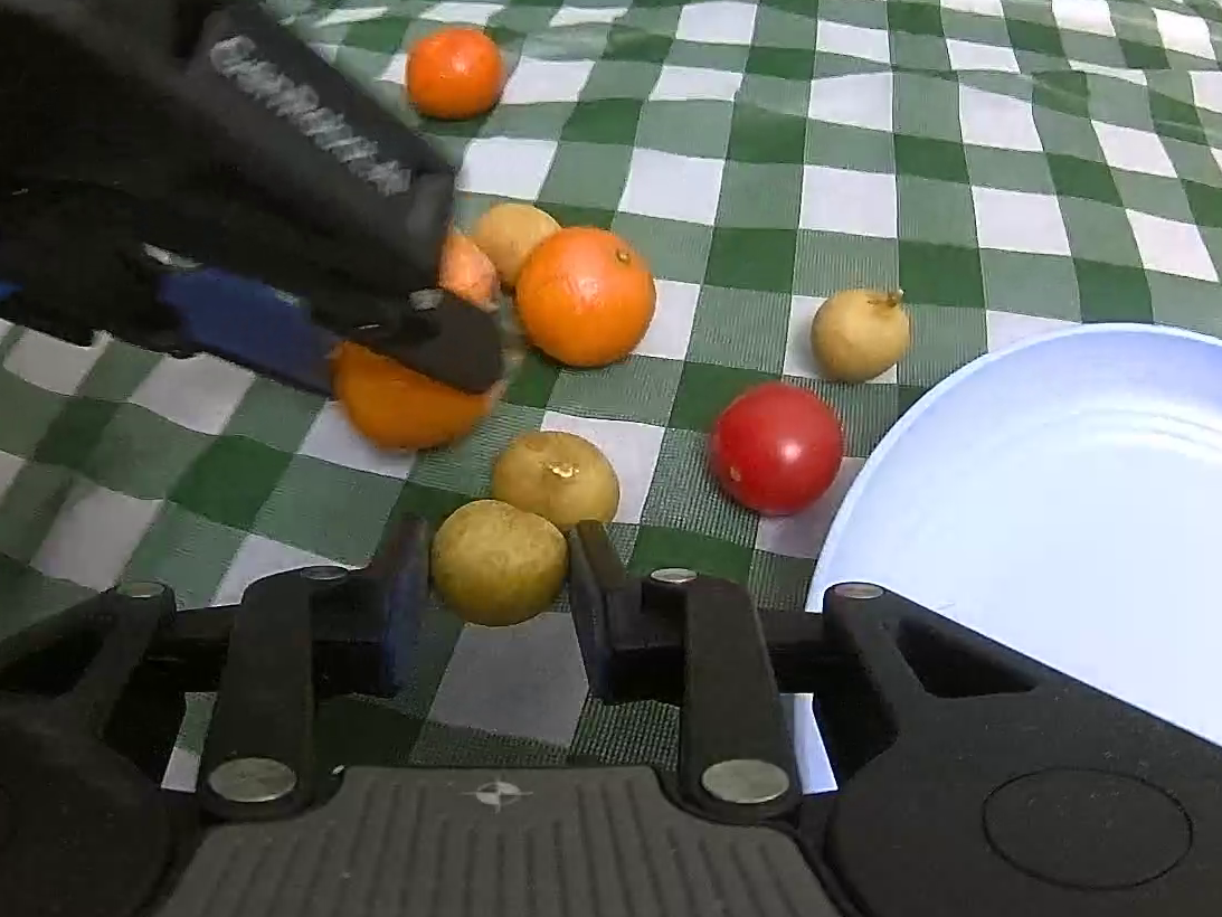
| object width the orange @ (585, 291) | 4cm |
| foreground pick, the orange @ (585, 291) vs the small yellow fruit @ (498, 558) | the small yellow fruit |
